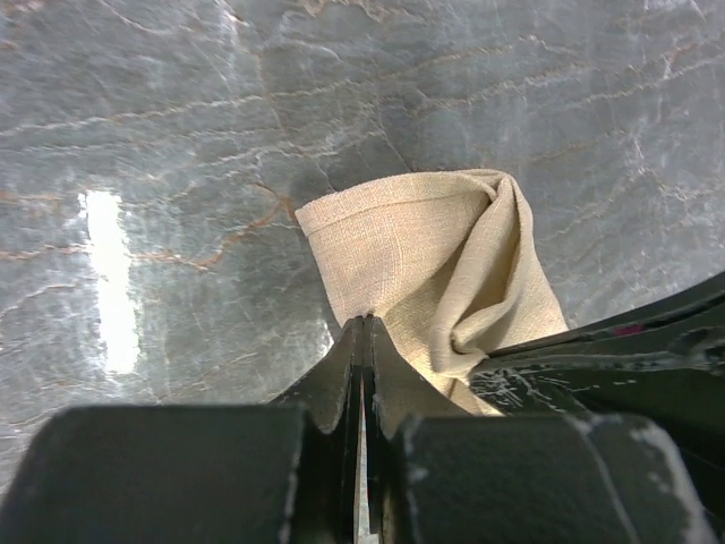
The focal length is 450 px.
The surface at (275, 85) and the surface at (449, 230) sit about eight centimetres from each other.
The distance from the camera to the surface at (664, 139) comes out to twenty-one centimetres.
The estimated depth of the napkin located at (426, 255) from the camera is sixteen centimetres.
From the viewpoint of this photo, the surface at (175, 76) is fourteen centimetres away.
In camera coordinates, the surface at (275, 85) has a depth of fifteen centimetres.
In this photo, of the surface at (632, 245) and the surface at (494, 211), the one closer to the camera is the surface at (494, 211).
